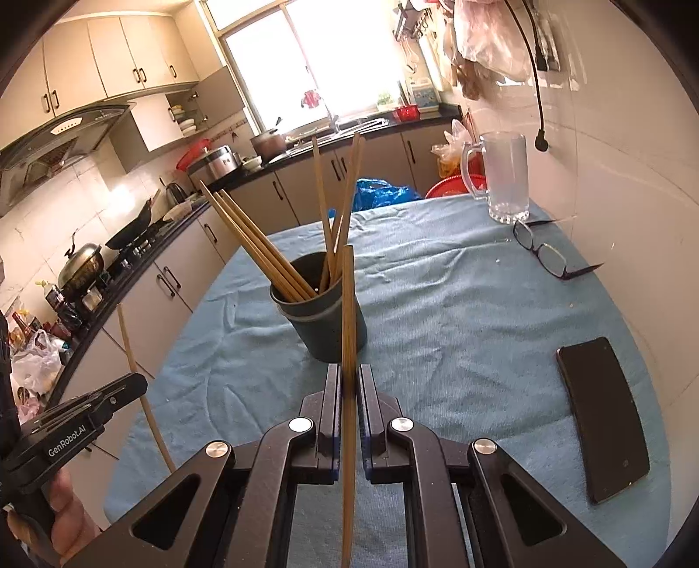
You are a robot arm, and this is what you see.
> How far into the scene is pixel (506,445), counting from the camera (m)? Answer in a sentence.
Seen from the camera, pixel (506,445) lies at a depth of 0.171 metres.
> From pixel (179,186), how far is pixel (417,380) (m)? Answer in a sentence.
Between pixel (179,186) and pixel (417,380), the distance is 1.993 metres.
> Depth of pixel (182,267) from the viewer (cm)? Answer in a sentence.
Along the camera's viewing axis, pixel (182,267) is 111.2 centimetres out.
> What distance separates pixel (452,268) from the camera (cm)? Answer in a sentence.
Pixel (452,268) appears at a camera distance of 34.9 centimetres.
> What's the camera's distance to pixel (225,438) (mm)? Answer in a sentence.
The depth of pixel (225,438) is 261 millimetres.
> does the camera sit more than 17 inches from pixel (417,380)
No
